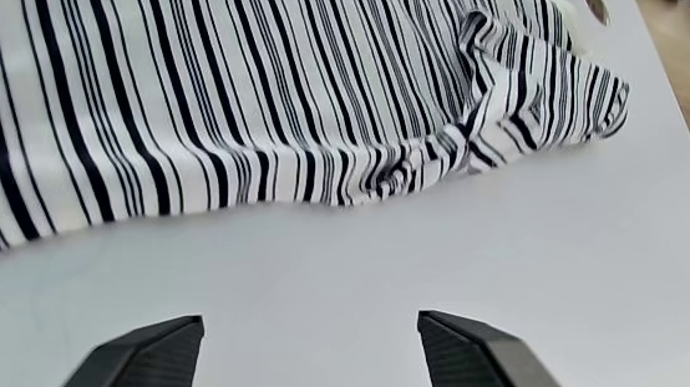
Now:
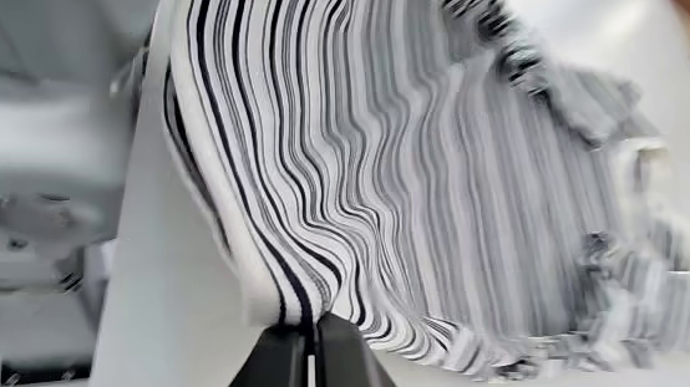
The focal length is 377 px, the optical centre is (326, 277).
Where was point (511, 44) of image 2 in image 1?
out of view
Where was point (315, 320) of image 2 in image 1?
on the gripper
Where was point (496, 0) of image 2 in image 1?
out of view
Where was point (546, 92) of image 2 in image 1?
out of view
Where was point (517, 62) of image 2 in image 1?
out of view
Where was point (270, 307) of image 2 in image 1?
moved
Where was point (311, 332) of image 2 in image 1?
on the gripper
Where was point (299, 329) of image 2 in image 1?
on the gripper
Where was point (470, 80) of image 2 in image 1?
out of view
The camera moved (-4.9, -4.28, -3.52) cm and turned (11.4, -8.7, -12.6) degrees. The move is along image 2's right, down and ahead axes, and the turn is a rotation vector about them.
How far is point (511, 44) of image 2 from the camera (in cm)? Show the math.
Match in image 1: out of view, so can't triangulate
Depth ≈ 29.8 cm
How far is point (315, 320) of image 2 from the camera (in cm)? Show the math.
Match in image 1: it moves with the camera, so can't triangulate
Depth ≈ 8.7 cm
